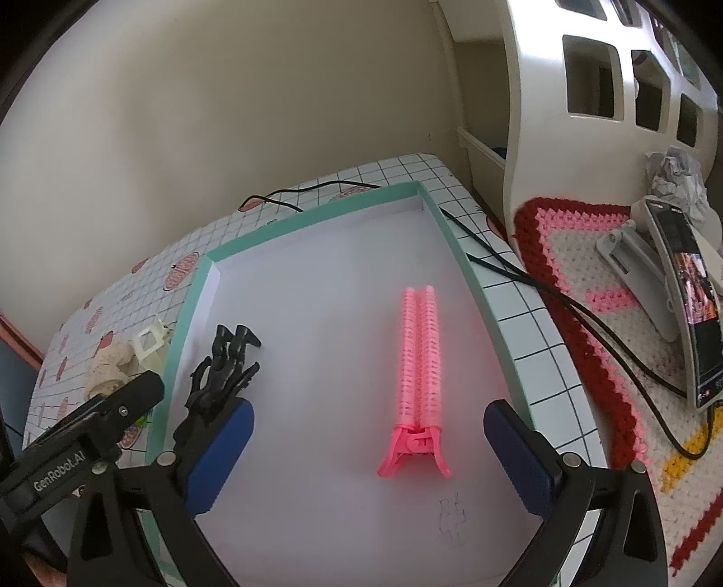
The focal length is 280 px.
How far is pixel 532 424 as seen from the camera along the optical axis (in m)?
0.097

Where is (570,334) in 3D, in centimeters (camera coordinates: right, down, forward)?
(13.5, 1.0, 14.6)

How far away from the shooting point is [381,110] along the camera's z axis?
1.153 feet

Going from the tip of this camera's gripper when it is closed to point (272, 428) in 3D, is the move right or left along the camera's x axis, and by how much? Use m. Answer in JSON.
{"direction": "left", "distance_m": 0.057}

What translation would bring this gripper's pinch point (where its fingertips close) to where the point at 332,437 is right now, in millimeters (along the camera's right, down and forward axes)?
(-19, 29, 14)

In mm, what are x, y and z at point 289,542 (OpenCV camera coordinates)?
(-40, 121, 111)

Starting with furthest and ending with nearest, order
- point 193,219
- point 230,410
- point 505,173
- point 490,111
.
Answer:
point 193,219 > point 490,111 > point 505,173 > point 230,410

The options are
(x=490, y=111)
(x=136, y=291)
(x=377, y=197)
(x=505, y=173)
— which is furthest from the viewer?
(x=136, y=291)

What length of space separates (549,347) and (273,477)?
18.0 cm

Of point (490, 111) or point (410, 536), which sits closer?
point (410, 536)

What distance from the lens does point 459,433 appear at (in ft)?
0.414

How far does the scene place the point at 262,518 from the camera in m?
0.121

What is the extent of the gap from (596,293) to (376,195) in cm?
20.4

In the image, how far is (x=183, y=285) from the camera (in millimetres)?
297

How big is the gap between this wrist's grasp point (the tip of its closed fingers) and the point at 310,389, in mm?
49

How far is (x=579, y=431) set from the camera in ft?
0.351

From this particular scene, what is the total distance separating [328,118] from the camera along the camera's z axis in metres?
0.358

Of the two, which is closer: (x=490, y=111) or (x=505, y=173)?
(x=505, y=173)

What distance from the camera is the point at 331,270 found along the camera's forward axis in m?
0.220

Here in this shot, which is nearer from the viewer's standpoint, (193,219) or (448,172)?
(448,172)

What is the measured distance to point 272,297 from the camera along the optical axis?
221mm

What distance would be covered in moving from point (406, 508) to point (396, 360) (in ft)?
0.276

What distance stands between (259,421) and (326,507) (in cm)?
7.0

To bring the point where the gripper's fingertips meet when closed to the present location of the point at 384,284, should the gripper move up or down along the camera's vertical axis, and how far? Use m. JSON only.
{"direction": "up", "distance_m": 0.061}

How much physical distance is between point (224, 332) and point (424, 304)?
139 mm

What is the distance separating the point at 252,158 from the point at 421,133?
11.43 inches

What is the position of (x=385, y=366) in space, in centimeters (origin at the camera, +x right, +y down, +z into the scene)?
(1.2, 2.8, 16.0)
